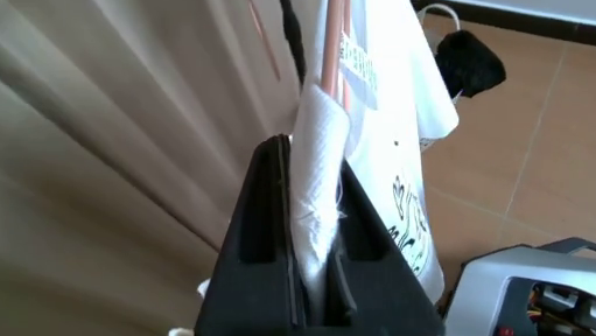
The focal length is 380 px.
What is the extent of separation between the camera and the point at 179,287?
1.167 meters

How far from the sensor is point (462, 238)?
48.85 inches

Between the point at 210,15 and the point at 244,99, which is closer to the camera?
the point at 210,15

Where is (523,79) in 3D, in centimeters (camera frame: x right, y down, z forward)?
(83.9, -33.1, 148.6)

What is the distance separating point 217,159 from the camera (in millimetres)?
1075

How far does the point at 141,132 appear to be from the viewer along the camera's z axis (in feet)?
2.565

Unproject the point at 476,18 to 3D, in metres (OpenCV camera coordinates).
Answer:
(0.724, -0.614, 1.603)

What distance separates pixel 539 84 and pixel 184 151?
130.8 centimetres

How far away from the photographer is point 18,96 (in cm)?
53.3

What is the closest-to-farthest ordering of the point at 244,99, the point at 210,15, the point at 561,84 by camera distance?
the point at 210,15
the point at 244,99
the point at 561,84

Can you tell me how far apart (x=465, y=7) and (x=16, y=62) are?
5.272ft

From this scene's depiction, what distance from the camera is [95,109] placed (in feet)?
2.164

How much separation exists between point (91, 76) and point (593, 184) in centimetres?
142.1

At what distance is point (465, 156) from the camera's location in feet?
4.532

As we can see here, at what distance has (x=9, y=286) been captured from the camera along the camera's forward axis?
2.094 ft

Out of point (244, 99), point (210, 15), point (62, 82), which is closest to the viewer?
point (62, 82)

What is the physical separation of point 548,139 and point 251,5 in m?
1.095

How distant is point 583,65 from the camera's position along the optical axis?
145.8cm

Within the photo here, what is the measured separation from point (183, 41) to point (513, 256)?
92.5 cm

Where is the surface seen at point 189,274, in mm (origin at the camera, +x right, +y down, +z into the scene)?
(-351, 344, 1196)

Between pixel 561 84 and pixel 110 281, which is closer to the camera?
pixel 110 281

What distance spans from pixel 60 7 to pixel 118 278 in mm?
628

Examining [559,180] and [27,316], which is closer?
[27,316]
